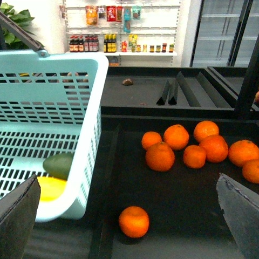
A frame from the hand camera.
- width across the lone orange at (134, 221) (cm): 7.6
